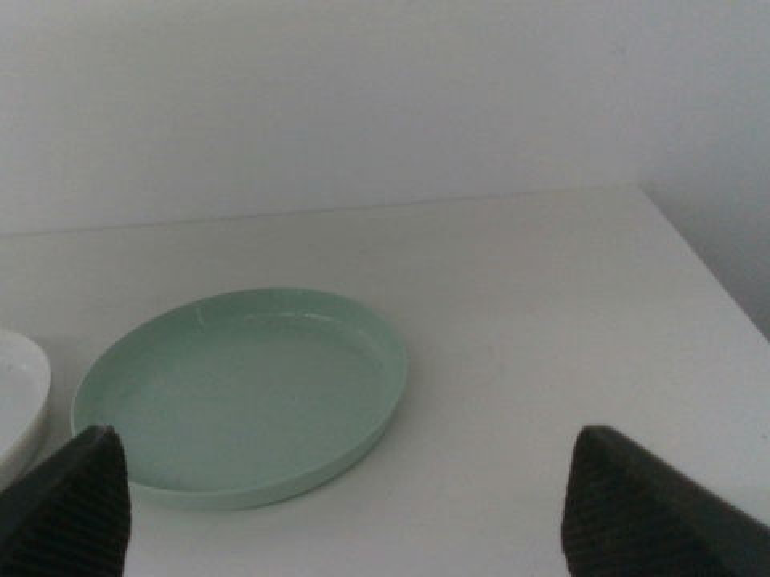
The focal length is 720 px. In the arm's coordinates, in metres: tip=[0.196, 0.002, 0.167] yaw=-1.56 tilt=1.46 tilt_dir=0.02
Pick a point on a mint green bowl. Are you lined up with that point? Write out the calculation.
Mint green bowl: at (246, 391)
Where the gripper would land if it went straight down: below the image
Error right in the image ≈ -0.059 m
Error up in the image ≈ 0.249 m
Image right, in the arm's axes = (cos(yaw), sin(yaw)) = (cos(-1.56), sin(-1.56)) = (0.011, -1.000)
Image up, in the arm's axes = (-sin(yaw), cos(yaw)) = (1.000, 0.011)
Move = error right × image right + error up × image up = -0.059 × (0.011, -1.000) + 0.249 × (1.000, 0.011) = (0.248, 0.062) m
Goal = tip + move = (0.196, 0.002) + (0.248, 0.062) = (0.444, 0.064) m
Length of the move = √(0.248² + 0.062²) = 0.256 m
Lined up (within 0.02 m)? 0.256 ≥ 0.02, so no
